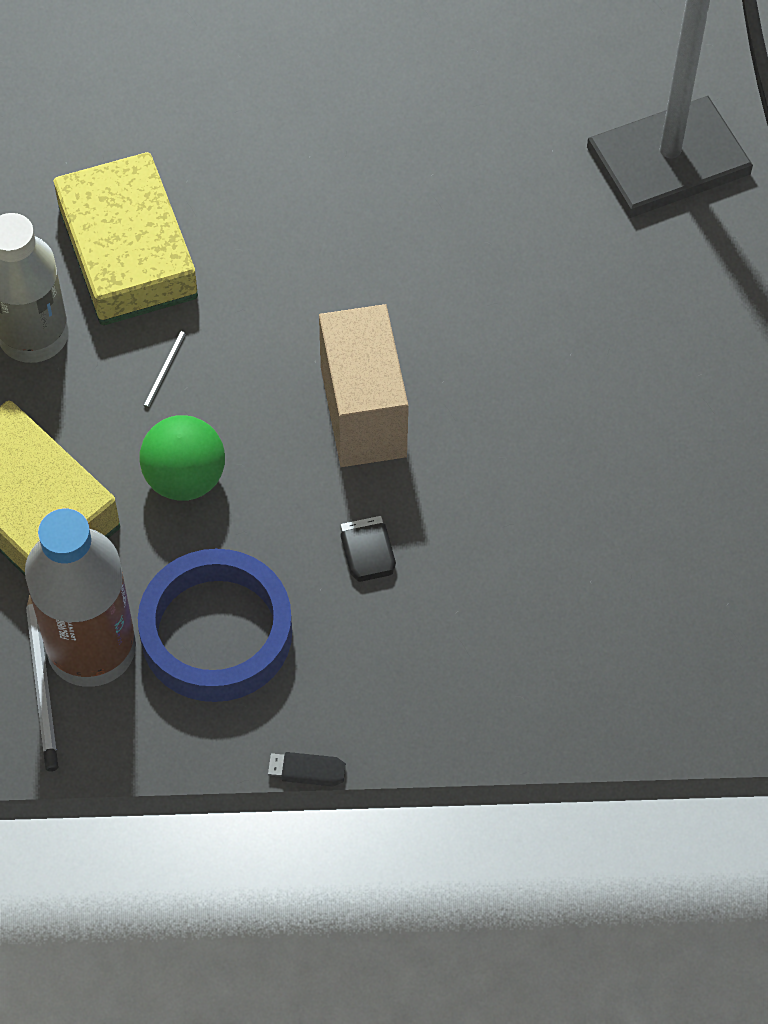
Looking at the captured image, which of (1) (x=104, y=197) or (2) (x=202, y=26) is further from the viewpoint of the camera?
(2) (x=202, y=26)

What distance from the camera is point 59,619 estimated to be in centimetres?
140.4

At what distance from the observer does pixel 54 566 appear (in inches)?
54.12

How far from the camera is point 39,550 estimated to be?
4.545 feet

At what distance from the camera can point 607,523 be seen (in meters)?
1.547

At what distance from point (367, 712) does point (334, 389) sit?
8.39 inches

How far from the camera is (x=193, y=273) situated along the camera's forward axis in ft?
5.265

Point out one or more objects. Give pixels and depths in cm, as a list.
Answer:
- bottle [29,294]: 153.6 cm

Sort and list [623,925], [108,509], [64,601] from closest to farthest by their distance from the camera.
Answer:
[64,601], [108,509], [623,925]

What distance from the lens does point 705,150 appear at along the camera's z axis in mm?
1680

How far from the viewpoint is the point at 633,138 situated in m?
1.685

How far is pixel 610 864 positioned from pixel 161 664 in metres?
0.929

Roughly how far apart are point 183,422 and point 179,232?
16.9 centimetres

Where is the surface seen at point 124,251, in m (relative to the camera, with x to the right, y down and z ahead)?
(-0.181, -0.181, 1.610)

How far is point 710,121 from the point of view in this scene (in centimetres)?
169.3

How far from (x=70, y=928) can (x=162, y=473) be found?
86.8cm

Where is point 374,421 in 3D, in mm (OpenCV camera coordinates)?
(-6, -60, 1521)

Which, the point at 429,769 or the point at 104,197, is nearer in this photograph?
the point at 429,769
